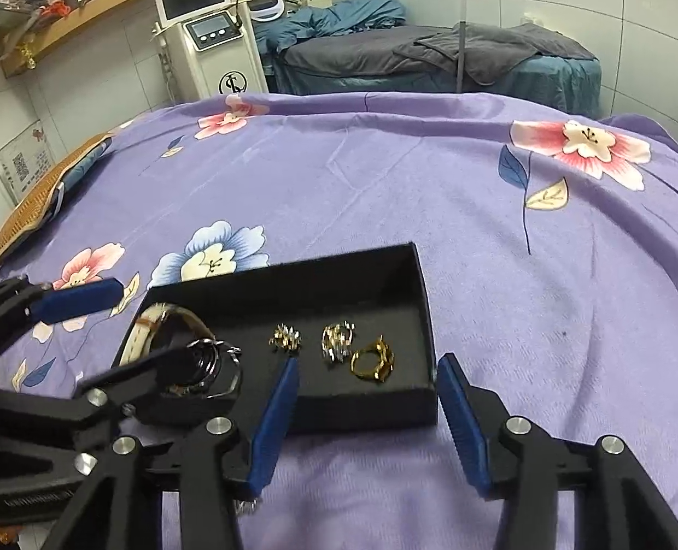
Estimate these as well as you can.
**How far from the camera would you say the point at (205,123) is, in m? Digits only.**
0.627

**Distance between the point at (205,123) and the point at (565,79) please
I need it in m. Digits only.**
0.890

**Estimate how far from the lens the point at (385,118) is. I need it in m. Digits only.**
0.406

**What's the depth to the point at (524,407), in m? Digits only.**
0.135

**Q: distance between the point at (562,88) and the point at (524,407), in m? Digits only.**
0.876

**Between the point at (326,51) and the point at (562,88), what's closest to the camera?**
point at (562,88)

